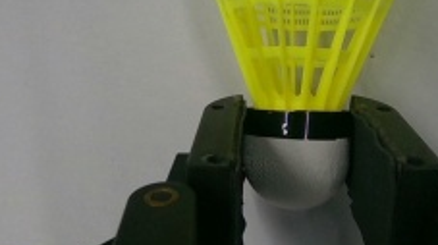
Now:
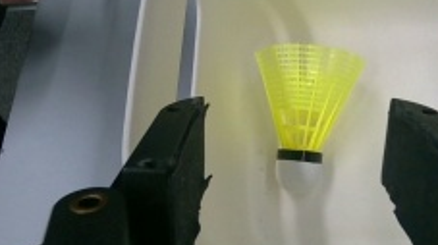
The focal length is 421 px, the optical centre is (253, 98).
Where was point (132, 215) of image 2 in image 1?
on the gripper
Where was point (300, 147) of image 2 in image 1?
moved
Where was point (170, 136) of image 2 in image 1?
on the gripper
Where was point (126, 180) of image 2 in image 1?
on the gripper
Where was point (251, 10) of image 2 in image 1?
out of view
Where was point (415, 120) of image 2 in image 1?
on the gripper
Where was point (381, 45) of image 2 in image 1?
out of view
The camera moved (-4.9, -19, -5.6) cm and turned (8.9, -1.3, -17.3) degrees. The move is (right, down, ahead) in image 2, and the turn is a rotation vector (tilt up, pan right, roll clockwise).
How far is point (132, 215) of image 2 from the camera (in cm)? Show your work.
In image 1: it moves with the camera, so can't triangulate
Depth ≈ 7.2 cm
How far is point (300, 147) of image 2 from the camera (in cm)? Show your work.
In image 1: it moved, so can't triangulate
Depth ≈ 23.5 cm
